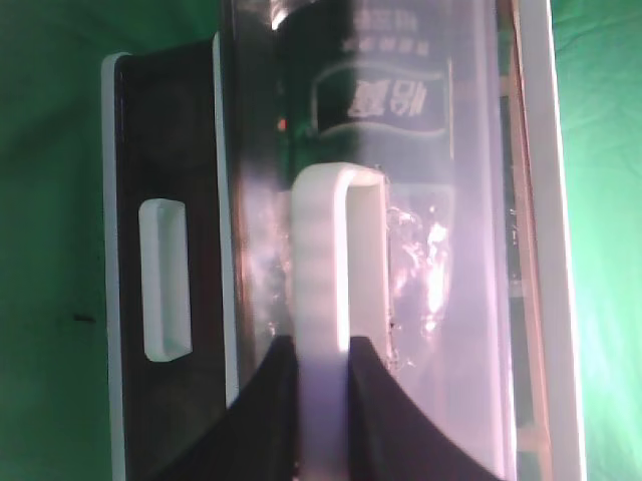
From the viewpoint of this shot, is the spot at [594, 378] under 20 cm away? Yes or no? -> No
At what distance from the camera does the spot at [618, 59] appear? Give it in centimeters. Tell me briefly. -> The distance from the camera to the spot at [618, 59] is 42.7 cm.
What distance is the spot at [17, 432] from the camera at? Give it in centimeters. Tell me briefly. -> The camera is separated from the spot at [17, 432] by 24.5 cm.
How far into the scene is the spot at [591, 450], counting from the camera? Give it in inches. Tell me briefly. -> Seen from the camera, the spot at [591, 450] lies at a depth of 15.7 in.
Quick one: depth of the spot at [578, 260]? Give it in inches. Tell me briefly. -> The camera sees the spot at [578, 260] at a depth of 16.5 in.
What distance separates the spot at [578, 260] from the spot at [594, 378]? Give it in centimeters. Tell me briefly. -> The spot at [578, 260] and the spot at [594, 378] sit about 9.7 cm from each other.
